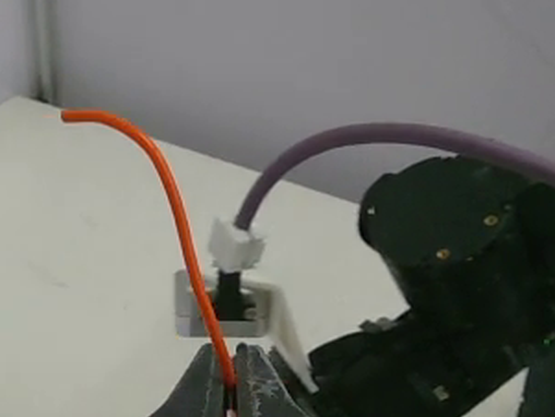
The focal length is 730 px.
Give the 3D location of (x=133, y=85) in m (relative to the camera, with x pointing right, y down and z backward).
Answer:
(-0.189, -0.159, -0.959)

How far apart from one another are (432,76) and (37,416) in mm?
531

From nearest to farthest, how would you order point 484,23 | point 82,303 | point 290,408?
point 290,408, point 82,303, point 484,23

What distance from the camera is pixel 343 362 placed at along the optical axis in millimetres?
339

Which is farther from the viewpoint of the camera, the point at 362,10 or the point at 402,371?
the point at 362,10

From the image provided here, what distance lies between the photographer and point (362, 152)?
0.867 m

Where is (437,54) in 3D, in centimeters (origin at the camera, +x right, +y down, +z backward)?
(16.8, -16.0, -78.7)

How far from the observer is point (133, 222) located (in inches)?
29.90

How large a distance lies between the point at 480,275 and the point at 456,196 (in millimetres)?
33

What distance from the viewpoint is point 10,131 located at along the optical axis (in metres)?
0.887

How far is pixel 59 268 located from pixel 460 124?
451mm

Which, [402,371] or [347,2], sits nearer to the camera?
[402,371]

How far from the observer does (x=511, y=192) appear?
28.8cm

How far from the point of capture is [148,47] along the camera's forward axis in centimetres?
92.3

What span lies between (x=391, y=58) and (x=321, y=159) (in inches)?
5.92

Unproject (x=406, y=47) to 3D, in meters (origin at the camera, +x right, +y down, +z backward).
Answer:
(0.136, -0.170, -0.796)

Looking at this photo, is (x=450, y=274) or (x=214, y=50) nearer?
(x=450, y=274)

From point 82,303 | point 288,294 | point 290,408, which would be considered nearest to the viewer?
point 290,408

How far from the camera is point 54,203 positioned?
30.36 inches

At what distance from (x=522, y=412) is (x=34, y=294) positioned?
1.440 ft

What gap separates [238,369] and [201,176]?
732 millimetres

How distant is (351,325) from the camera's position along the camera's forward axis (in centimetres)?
66.3

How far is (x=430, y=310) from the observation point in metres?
0.302
